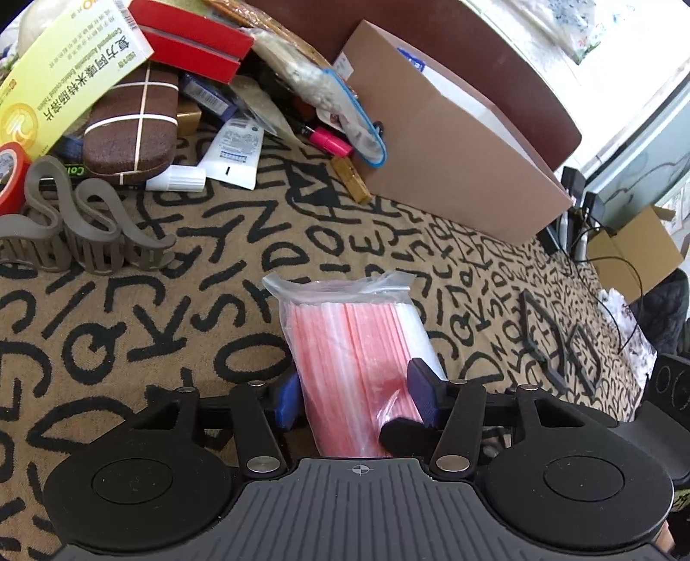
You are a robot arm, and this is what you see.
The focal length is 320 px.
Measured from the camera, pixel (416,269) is 267 millimetres away.
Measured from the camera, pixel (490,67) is 439 millimetres away.
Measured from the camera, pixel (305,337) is 140 millimetres away.
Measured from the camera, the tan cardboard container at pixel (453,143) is 256 millimetres away.
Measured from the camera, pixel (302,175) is 261 millimetres away.
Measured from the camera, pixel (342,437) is 122 millimetres away.
